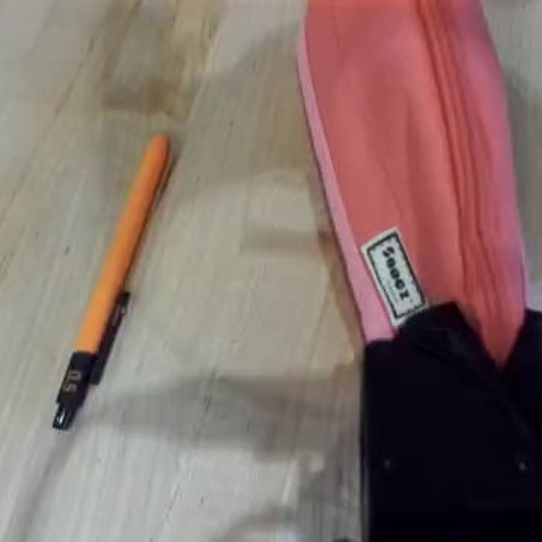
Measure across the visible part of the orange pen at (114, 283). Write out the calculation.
Physical size ≈ 14.4 cm
Opposite edges: (64, 429), (165, 137)
Size in the image = √((165 − 64)² + (429 − 137)²) = 309 px
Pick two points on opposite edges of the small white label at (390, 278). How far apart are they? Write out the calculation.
Physical size ≈ 1.5 cm
Opposite edges: (377, 284), (412, 270)
Size in the image = √((412 − 377)² + (284 − 270)²) = 38 px
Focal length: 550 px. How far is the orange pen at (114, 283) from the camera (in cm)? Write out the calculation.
Depth = focal length × physical size ÷ size in the image = 550 × 14.4 ÷ 309 = 25.6 cm
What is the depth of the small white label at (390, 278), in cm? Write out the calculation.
Depth = focal length × physical size ÷ size in the image = 550 × 1.5 ÷ 38 = 21.7 cm
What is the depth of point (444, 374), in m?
0.152
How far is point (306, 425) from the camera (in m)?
0.245
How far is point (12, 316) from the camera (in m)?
0.250
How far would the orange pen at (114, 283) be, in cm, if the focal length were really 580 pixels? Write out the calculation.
Depth = focal length × physical size ÷ size in the image = 580 × 14.4 ÷ 309 = 27.0 cm
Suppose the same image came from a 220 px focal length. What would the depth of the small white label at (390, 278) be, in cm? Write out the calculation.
Depth = focal length × physical size ÷ size in the image = 220 × 1.5 ÷ 38 = 8.7 cm
